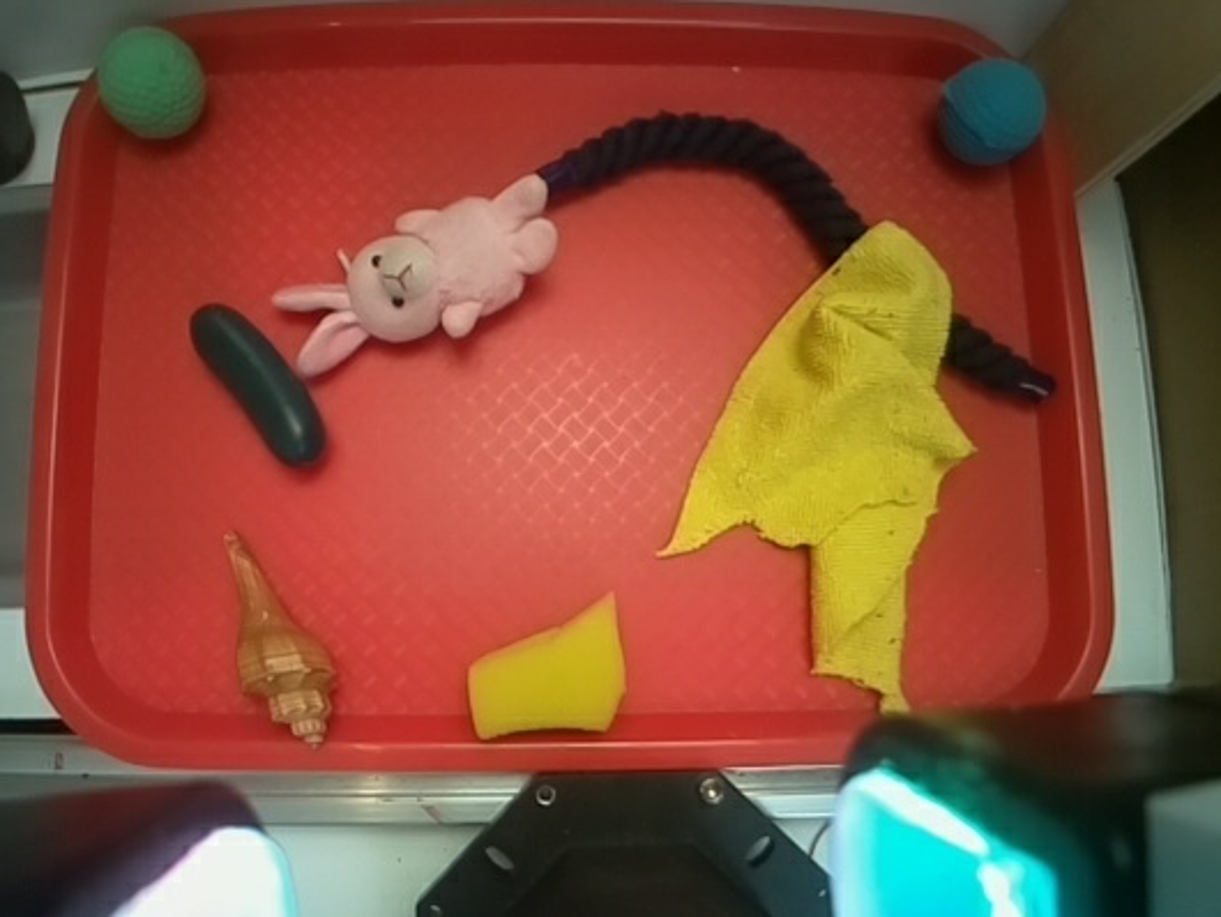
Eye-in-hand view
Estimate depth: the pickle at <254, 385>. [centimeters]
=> 26.6 centimeters.
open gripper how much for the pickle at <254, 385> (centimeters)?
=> 2.3 centimeters.
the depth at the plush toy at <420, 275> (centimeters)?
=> 25.3 centimeters.
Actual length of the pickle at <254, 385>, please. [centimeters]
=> 7.0 centimeters.
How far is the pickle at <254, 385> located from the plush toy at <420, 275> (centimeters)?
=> 7.1 centimeters.
